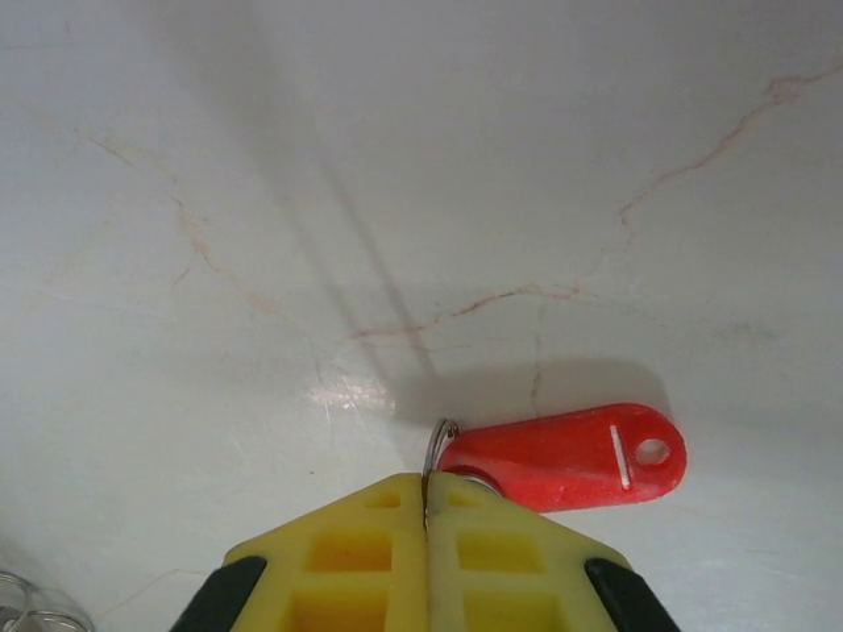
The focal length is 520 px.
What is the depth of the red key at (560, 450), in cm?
10.3
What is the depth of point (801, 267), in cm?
8.6
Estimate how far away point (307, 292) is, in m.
0.10
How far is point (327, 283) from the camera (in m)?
0.10
